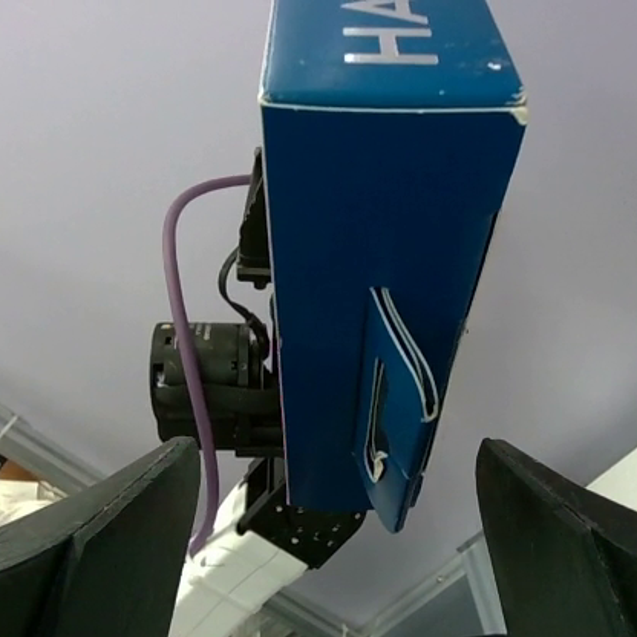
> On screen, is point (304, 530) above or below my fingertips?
below
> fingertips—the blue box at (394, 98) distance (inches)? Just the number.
4
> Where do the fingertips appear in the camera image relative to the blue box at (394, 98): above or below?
below
